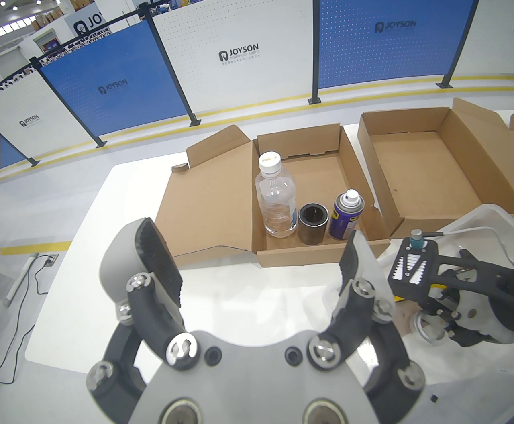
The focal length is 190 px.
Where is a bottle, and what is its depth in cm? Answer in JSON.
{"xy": [274, 183], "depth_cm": 29.5}
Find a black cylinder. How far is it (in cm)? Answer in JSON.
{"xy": [313, 217], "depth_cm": 33.6}
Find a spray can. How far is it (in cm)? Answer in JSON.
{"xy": [348, 205], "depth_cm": 28.7}
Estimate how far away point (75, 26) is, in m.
1.59
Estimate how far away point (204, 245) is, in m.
0.36
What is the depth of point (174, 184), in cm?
53.7
